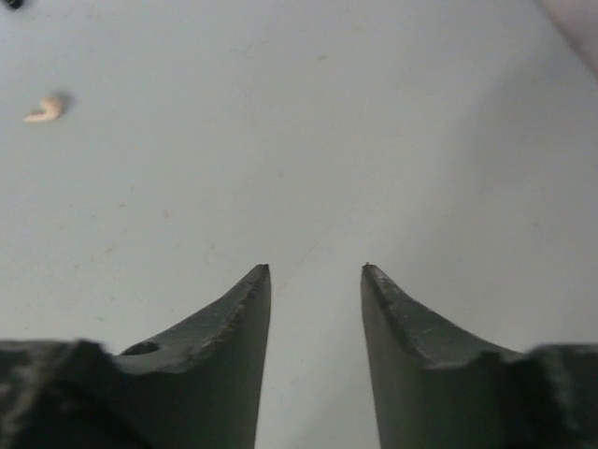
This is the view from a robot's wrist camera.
- I'd like the distance from the camera to the point at <157, 311>.
- 350 millimetres
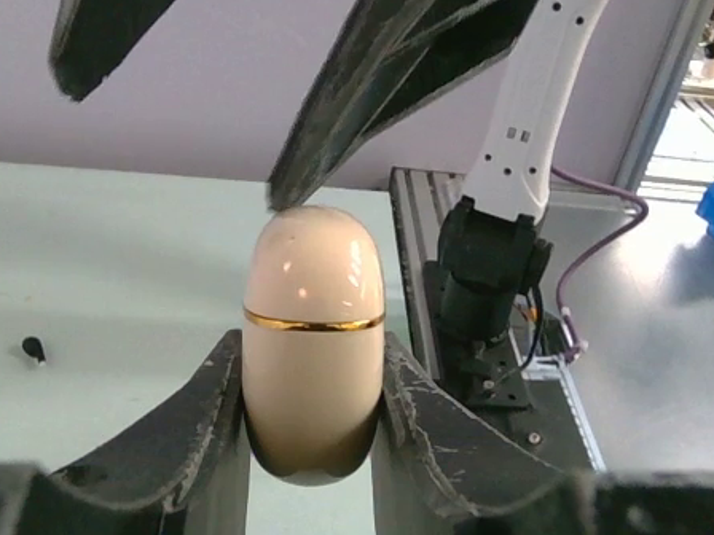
- I'd like the distance from the camera to the point at <404, 2>.
- 121 millimetres
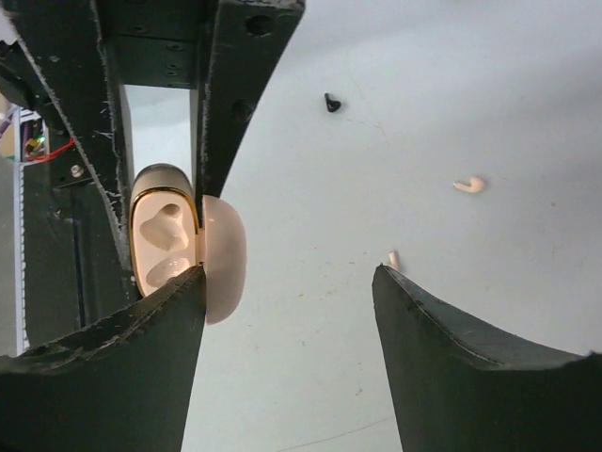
- I'd like the distance from the camera to the point at <479, 195>.
- 455 millimetres
